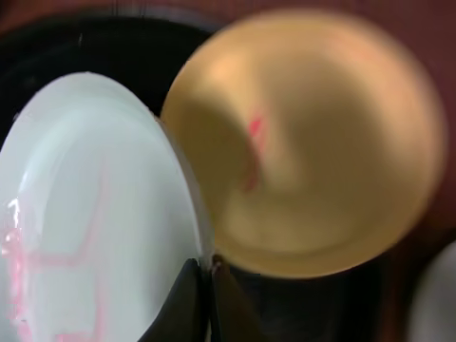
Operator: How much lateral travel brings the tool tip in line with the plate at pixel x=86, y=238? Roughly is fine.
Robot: For the plate at pixel x=86, y=238: 4 cm to the left.
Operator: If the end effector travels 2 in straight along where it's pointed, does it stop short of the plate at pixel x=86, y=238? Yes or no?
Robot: No.
